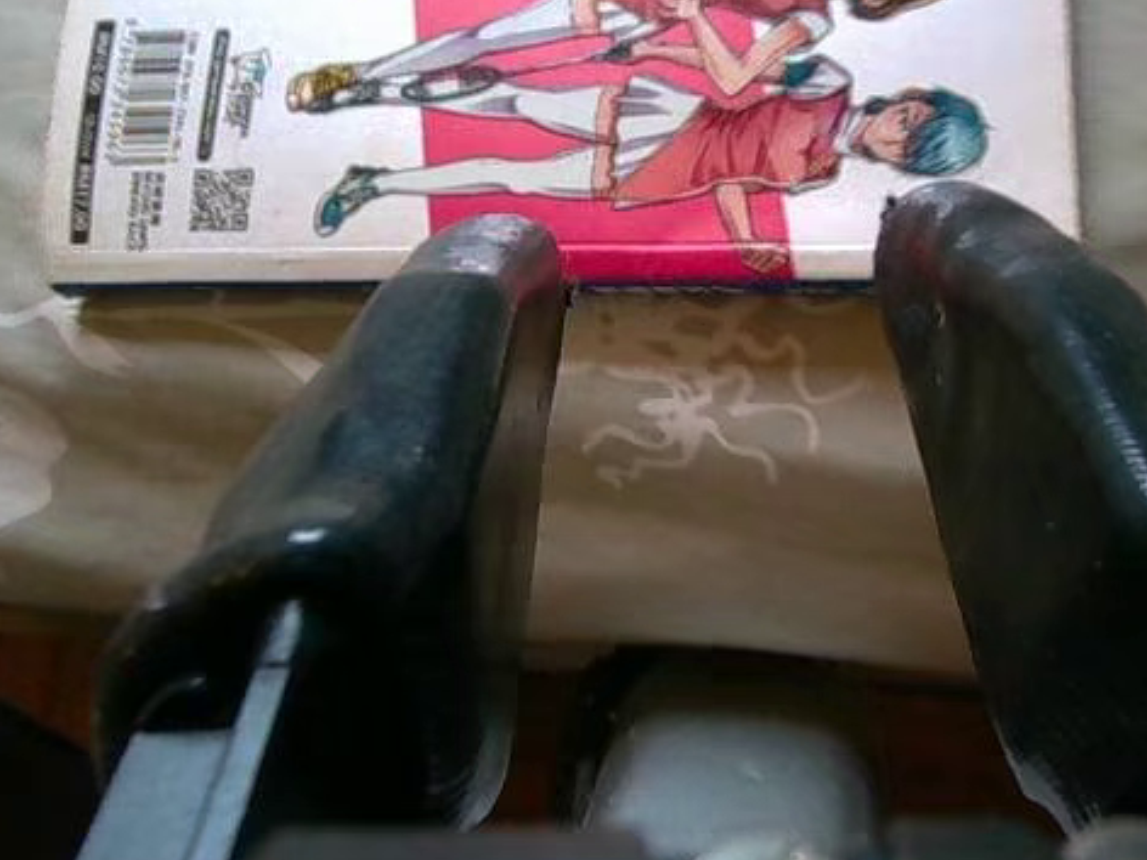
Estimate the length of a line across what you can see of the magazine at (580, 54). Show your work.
Physical size: about 20.7 cm
Edge pixels: (61, 54), (1068, 54)
Apparent size = 1068 - 61 = 1007 px
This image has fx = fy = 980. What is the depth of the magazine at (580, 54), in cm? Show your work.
Depth = focal length * physical size / apparent size = 980 * 20.7 / 1007 = 20.1 cm
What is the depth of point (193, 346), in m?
0.20
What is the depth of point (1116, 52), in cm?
17.7
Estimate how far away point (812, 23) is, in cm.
18.8
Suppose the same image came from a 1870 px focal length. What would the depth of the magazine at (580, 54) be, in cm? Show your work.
Depth = focal length * physical size / apparent size = 1870 * 20.7 / 1007 = 38.4 cm
